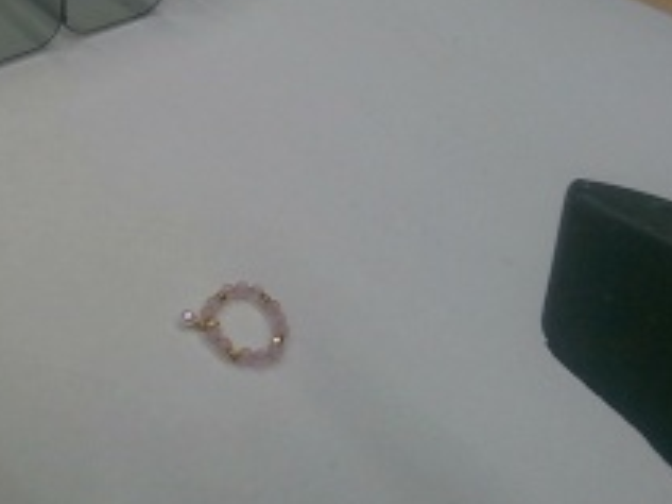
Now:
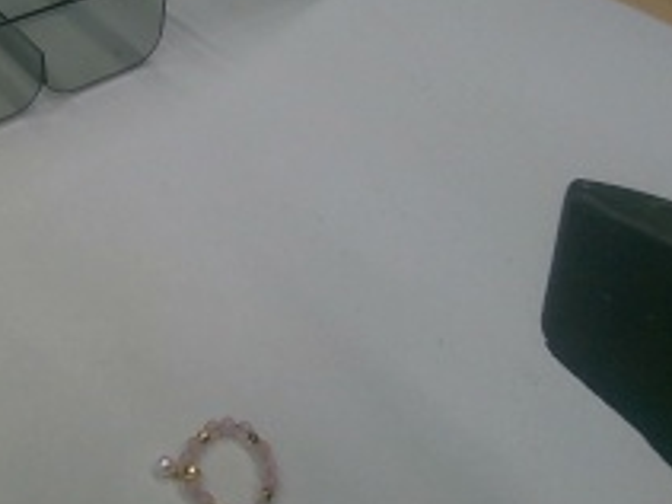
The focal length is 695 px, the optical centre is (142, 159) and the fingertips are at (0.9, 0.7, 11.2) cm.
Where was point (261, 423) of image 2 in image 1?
[271, 289]
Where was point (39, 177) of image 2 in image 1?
[60, 101]
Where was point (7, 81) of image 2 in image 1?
[27, 21]
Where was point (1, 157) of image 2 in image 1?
[24, 86]
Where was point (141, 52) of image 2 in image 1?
[148, 3]
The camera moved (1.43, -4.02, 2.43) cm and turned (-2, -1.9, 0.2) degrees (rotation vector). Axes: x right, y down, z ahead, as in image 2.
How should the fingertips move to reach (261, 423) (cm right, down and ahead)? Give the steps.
In image 1: (271, 289)
Lens distortion: small
Without the rotation = (271, 289) rotated by (2, 1.9, -0.2) degrees = (295, 264)
Shift in y = 264 − 423 = -159 px
Pixels from centre = 264 − 159 = 105 px
Depth = (focal length × move down − pixels from centre × move ahead) ÷ shift = (695 × (-4.02) − 105 × 2.43) ÷ (-159) = (-2793.9 − 255.15) ÷ (-159) = -3049.05 ÷ (-159) = 19.2 cm
Right of the camera = (x − centre x) × depth ÷ focal length = (261 − 142) × 19.2 ÷ 695 = 3.3 cm
Down from the camera = (y − centre y) × depth ÷ focal length = (423 − 159) × 19.2 ÷ 695 = 7.3 cm
Offset = (right, down, depth) − fingertips = (3.3, 7.3, 19.2) − (0.9, 0.7, 11.2) = (2.4, 6.6, 8.0) cm
Between the fingers? no
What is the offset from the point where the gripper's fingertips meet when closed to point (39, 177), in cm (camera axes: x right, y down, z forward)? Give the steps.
In image 1: (60, 101)
Lens distortion: small
Without the rotation = (60, 101) rotated by (2, 1.9, -0.2) degrees = (83, 77)
Shift in y = 77 − 177 = -100 px
Pixels from centre = 77 − 159 = -82 px
Depth = (focal length × move down − pixels from centre × move ahead) ÷ shift = (695 × (-4.02) − (-82) × 2.43) ÷ (-100) = (-2793.9 − (-199.26)) ÷ (-100) = -2594.64 ÷ (-100) = 25.9 cm
Right of the camera = (x − centre x) × depth ÷ focal length = (39 − 142) × 25.9 ÷ 695 = -3.8 cm
Down from the camera = (y − centre y) × depth ÷ focal length = (177 − 159) × 25.9 ÷ 695 = 0.7 cm
Offset = (right, down, depth) − fingertips = (-3.8, 0.7, 25.9) − (0.9, 0.7, 11.2) = (-4.7, 0.0, 14.7) cm
Between the fingers? no
